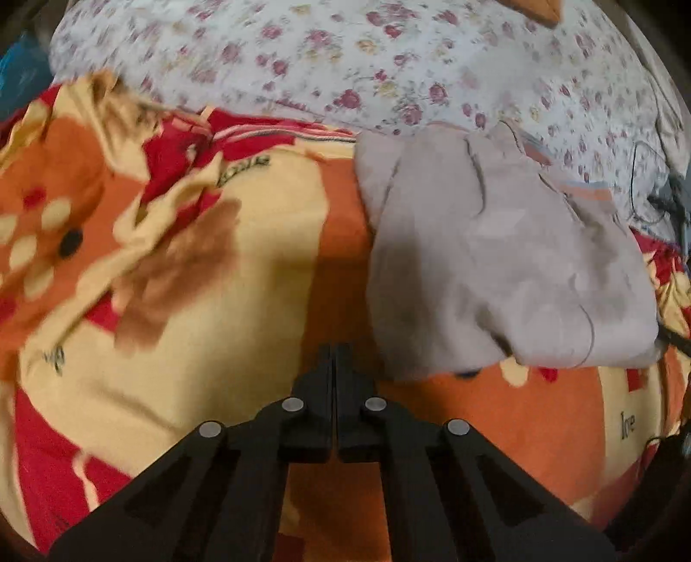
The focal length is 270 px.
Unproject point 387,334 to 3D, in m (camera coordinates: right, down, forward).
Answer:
(0.024, 0.023, 0.117)

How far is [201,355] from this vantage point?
0.110 m

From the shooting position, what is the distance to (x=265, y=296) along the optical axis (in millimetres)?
137

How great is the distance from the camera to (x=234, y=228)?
0.147m

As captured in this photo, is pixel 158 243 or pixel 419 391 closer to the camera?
pixel 419 391

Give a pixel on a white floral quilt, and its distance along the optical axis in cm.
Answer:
(388, 64), 23.4 cm

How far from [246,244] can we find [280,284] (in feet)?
0.104

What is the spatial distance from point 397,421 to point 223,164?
23.9 centimetres

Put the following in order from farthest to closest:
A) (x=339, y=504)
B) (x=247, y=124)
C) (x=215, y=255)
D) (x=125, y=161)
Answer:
1. (x=247, y=124)
2. (x=125, y=161)
3. (x=215, y=255)
4. (x=339, y=504)

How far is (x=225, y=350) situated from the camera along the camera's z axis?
0.380 feet

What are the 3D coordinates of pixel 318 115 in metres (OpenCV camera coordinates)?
(-0.017, -0.199, 0.271)

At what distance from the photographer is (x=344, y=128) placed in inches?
11.08

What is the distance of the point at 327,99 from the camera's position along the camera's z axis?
0.849 ft

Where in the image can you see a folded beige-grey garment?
[497, 259]

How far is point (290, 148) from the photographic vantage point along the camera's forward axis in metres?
0.232

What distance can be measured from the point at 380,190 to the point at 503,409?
15.5cm

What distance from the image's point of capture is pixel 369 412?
0.072m

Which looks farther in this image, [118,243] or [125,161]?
[125,161]

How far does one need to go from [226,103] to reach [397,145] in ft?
0.707
